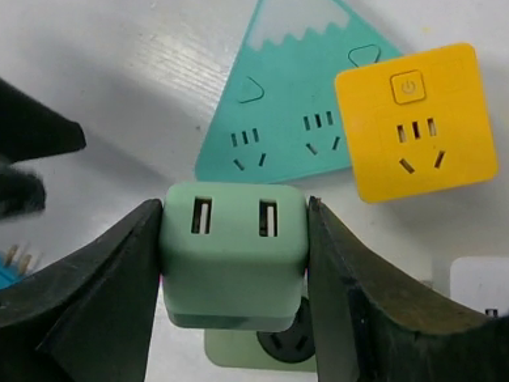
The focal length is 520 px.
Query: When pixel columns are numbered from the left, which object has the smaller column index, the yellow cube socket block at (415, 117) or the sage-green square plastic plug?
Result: the sage-green square plastic plug
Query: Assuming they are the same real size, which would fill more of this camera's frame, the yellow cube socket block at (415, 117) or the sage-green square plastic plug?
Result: the sage-green square plastic plug
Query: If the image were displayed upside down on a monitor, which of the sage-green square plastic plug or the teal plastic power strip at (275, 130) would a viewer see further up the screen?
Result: the sage-green square plastic plug
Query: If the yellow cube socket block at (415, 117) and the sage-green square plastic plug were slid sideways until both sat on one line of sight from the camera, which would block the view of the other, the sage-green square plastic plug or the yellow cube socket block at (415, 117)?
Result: the sage-green square plastic plug
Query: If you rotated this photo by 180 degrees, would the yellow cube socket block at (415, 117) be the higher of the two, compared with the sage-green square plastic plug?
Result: no
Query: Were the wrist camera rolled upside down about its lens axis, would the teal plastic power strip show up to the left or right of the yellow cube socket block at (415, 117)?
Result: right
